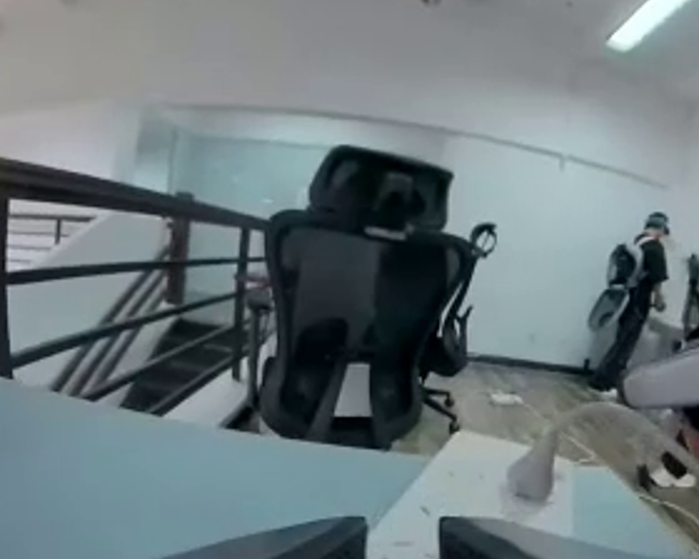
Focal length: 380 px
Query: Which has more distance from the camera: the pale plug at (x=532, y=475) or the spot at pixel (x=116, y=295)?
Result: spot at pixel (x=116, y=295)
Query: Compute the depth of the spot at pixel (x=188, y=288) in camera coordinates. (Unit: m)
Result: 4.347
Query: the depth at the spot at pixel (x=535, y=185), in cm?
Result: 337.8
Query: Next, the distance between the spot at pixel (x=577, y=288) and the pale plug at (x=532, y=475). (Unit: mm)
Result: 3913
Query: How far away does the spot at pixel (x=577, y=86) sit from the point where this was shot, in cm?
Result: 317.9
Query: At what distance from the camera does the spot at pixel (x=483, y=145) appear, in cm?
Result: 341.2
